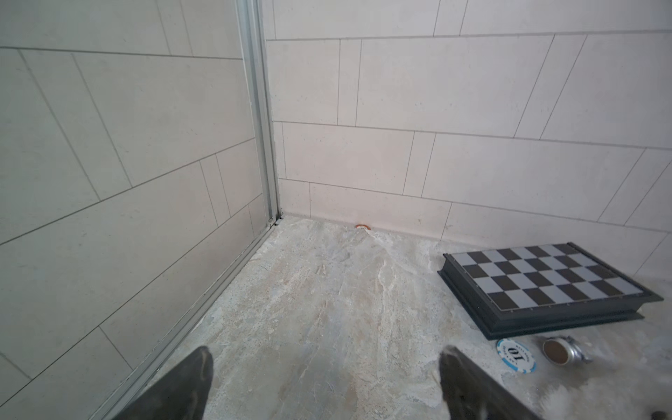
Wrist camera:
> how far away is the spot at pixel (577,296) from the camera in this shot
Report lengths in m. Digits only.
0.322
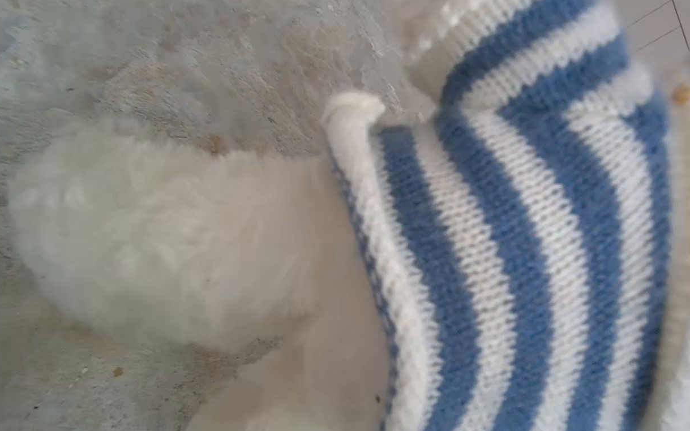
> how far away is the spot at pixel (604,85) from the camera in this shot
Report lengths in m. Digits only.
0.073
